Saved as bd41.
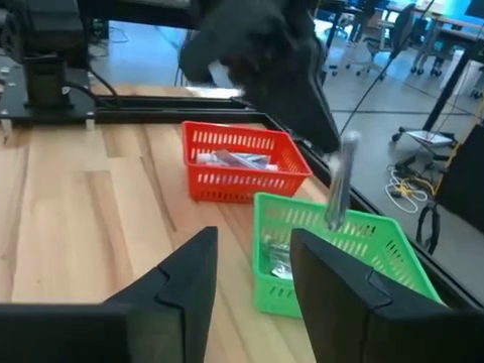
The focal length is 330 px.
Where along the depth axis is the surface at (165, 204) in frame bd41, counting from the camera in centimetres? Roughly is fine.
Roughly 38 centimetres.

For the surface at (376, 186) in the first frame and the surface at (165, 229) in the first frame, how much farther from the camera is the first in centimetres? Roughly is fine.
Roughly 193 centimetres.

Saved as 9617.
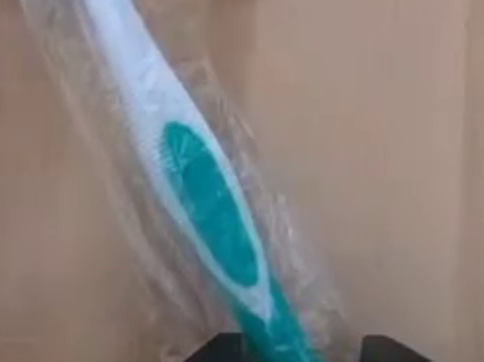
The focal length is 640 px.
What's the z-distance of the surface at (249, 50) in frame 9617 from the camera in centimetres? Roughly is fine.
Roughly 12 centimetres.

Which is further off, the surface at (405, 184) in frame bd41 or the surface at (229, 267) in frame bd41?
The surface at (405, 184) in frame bd41.

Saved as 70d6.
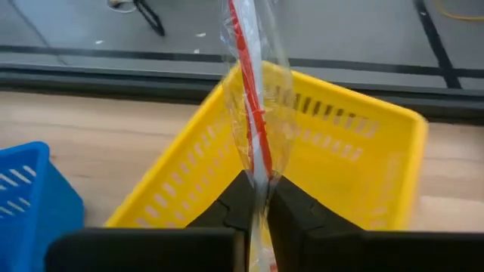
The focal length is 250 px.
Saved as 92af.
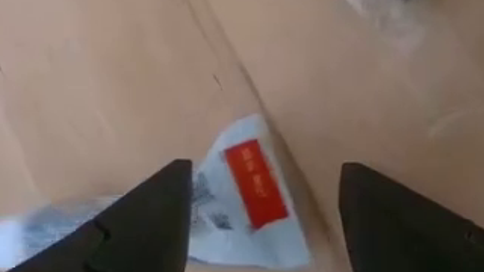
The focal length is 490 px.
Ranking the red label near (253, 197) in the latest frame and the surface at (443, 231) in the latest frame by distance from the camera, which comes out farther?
The red label near (253, 197) in the latest frame.

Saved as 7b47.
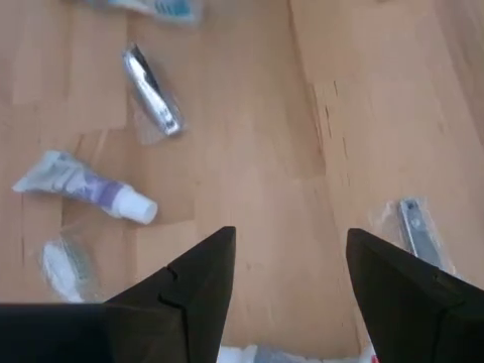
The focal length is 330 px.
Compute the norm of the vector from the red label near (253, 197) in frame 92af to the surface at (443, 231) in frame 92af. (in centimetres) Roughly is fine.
Roughly 6 centimetres.

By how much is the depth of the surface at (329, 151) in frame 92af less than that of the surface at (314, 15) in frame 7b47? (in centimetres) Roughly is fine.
15 centimetres.

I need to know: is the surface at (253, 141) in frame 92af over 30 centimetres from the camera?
No.

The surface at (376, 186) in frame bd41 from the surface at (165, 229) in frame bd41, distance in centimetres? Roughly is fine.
Roughly 218 centimetres.

